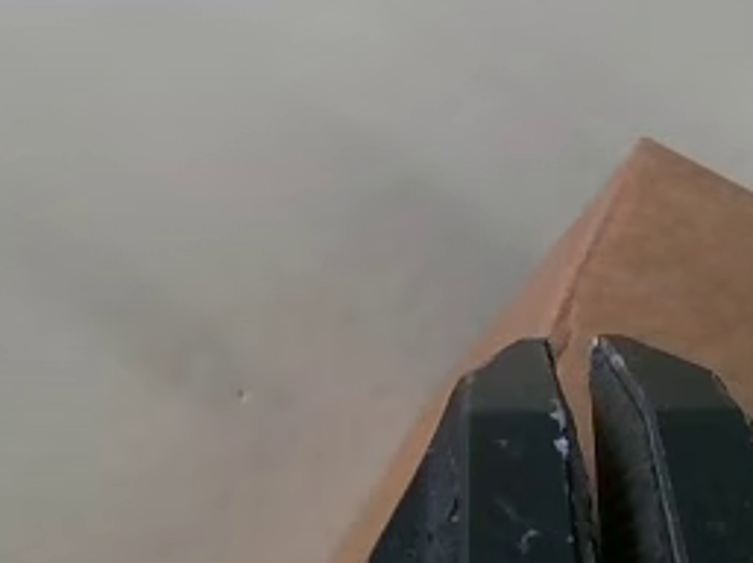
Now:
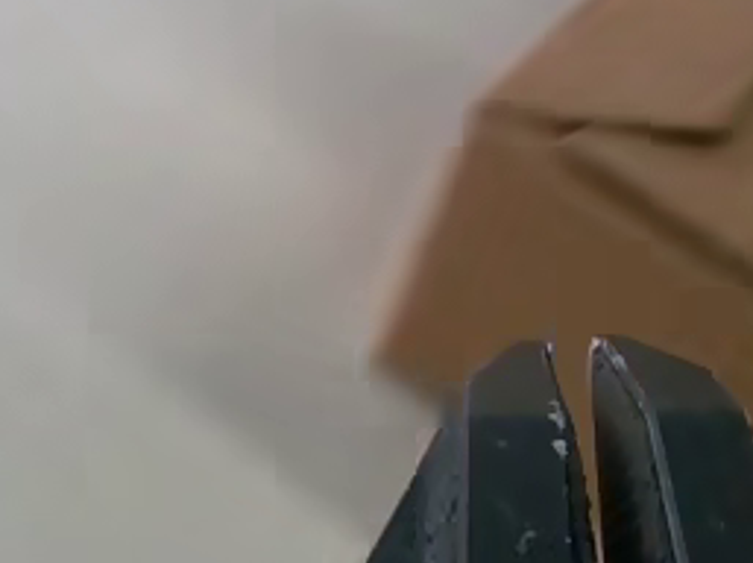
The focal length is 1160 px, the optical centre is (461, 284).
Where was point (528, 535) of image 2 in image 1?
on the gripper
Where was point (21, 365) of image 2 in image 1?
out of view
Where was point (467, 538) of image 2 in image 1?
on the gripper
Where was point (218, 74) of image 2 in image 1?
out of view
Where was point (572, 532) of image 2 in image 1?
on the gripper
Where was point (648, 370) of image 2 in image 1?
on the gripper
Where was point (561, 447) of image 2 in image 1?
on the gripper
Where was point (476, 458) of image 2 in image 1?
on the gripper
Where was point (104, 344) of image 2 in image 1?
out of view
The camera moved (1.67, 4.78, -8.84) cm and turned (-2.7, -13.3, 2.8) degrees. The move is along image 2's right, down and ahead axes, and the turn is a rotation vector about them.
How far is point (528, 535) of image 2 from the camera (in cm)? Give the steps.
Match in image 1: it moves with the camera, so can't triangulate
Depth by eye ≈ 6.7 cm
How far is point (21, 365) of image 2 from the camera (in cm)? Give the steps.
Match in image 1: out of view, so can't triangulate
Depth by eye ≈ 17.7 cm
